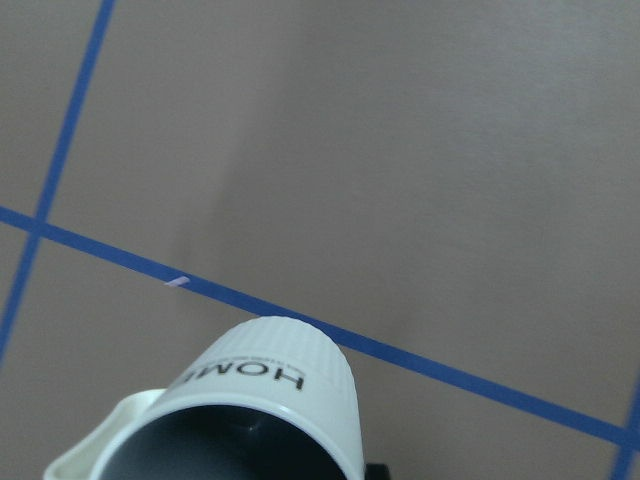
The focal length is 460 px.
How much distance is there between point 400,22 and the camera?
299mm

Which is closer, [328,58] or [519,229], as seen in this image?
[519,229]

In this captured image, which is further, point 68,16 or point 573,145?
point 68,16

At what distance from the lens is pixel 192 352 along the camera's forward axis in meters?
0.302

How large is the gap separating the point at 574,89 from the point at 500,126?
0.049 m

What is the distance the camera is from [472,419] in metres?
0.278

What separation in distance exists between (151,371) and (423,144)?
0.230 m

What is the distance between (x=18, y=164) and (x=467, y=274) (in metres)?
0.315

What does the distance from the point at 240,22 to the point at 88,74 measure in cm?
11.3

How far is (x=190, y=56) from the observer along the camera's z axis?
0.315m

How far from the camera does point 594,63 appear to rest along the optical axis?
0.283m

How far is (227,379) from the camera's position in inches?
4.44

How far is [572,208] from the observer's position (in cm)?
27.9

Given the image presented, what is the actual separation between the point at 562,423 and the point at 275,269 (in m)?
0.195

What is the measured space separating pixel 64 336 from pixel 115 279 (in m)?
0.053

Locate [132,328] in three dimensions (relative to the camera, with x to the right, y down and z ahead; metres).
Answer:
(-0.126, 0.060, 0.308)

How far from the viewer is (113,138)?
1.044 ft

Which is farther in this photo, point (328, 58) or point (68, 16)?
point (68, 16)

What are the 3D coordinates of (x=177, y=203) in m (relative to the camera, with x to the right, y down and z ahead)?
(-0.096, -0.023, 0.309)

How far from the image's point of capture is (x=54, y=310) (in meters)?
0.315

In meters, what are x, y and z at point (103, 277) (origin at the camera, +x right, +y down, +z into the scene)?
(-0.147, 0.026, 0.313)
